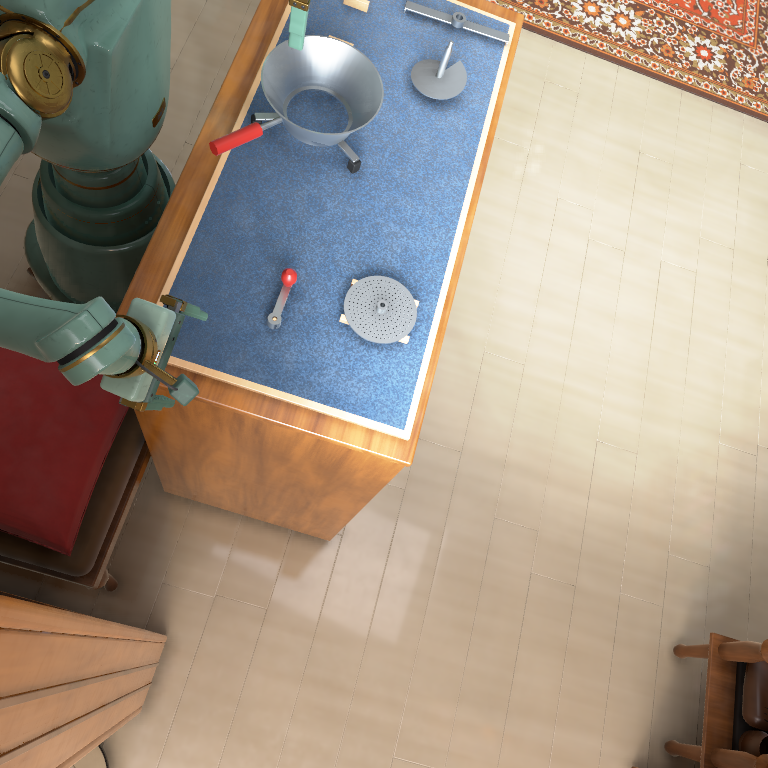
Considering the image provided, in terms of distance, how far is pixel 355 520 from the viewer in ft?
6.692

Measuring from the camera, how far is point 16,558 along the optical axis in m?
1.429

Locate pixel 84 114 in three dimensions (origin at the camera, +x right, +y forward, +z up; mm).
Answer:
(-468, 1121, 421)

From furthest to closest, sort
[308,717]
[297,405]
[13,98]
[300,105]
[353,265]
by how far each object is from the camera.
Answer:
[308,717] → [300,105] → [353,265] → [297,405] → [13,98]

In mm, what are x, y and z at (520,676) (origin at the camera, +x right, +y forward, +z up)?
(378, 1987, -810)

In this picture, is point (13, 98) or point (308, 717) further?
point (308, 717)

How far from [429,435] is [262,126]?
1.188 metres

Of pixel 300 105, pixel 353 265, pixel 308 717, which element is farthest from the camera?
pixel 308 717

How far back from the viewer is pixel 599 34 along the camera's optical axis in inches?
114.67

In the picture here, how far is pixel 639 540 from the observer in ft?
7.217

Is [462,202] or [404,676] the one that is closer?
[462,202]

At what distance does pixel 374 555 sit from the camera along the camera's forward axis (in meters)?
2.017

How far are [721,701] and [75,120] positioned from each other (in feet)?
6.482

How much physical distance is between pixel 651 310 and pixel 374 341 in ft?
5.373

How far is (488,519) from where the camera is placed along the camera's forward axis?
2.122 metres

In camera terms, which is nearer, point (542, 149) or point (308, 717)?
point (308, 717)

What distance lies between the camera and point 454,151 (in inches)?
53.92

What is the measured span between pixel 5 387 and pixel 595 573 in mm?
1648

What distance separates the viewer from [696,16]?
307.4 cm

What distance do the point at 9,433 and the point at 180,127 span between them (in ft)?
4.496

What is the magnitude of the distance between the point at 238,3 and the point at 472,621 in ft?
7.389

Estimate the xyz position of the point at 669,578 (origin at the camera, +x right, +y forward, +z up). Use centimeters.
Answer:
(86.6, 217.8, -59.0)

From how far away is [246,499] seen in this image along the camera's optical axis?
176.5 cm
